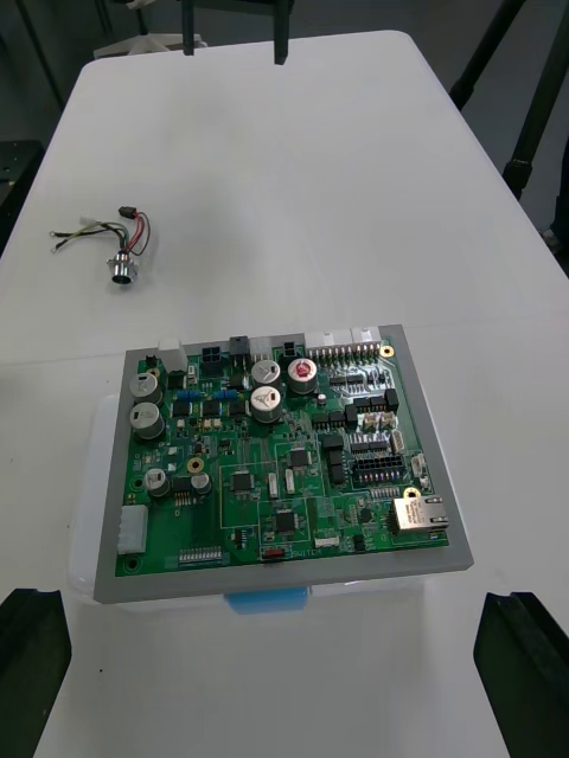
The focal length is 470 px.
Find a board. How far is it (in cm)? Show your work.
Pixel: (340, 464)
Edge pixels: (126, 462), (417, 436)
Apparent size = sqrt((417 - 126)^2 + (462 - 436)^2) = 292 px
Physical size ≈ 17.3 cm
Depth = focal length * physical size / apparent size = 470 * 17.3 / 292 = 27.8 cm
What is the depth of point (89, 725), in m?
0.32
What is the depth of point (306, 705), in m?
0.32
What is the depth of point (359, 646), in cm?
33.6
